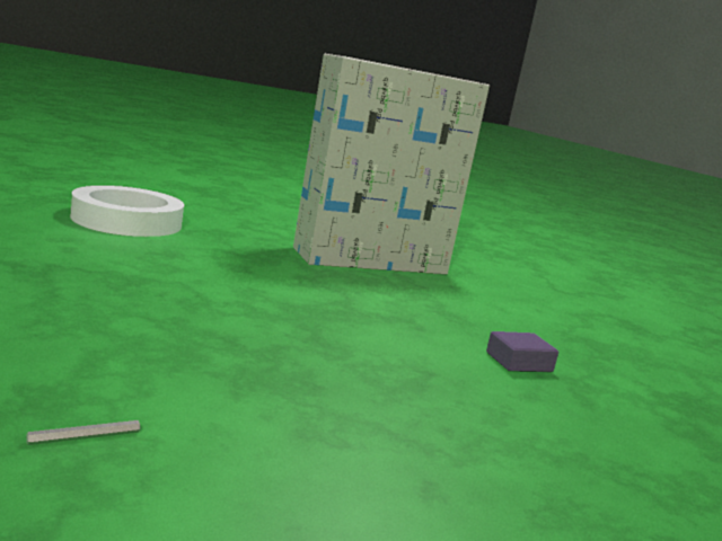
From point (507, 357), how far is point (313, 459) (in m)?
0.21

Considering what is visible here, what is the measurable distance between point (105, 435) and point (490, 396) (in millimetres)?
244

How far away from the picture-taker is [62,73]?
7.631 feet

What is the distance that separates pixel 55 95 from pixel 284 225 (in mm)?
1132

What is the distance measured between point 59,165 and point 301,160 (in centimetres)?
53.6

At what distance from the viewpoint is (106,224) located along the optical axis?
67.7 cm

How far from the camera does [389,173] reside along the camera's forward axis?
69.6 centimetres

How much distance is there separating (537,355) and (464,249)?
37.4 centimetres

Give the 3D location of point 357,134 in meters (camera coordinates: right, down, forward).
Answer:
(-0.004, -0.127, 0.672)

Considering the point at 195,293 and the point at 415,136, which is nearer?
the point at 195,293

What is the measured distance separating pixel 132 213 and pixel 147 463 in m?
0.39

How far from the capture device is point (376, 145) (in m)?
0.68

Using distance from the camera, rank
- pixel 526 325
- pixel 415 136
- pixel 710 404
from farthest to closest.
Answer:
pixel 415 136, pixel 526 325, pixel 710 404

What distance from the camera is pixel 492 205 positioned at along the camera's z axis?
127.6cm

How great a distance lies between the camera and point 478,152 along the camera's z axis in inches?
90.99

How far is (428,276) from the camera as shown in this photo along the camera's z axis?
2.410ft

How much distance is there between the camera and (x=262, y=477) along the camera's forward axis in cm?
33.7

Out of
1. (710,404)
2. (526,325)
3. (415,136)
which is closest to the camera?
(710,404)

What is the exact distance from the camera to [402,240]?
28.51 inches

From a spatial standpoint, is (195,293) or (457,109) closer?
(195,293)

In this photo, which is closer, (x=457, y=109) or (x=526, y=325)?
(x=526, y=325)

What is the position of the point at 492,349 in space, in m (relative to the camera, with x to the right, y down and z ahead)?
(0.099, 0.060, 0.541)

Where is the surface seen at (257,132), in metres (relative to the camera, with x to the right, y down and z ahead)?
(-0.246, -0.330, 1.720)
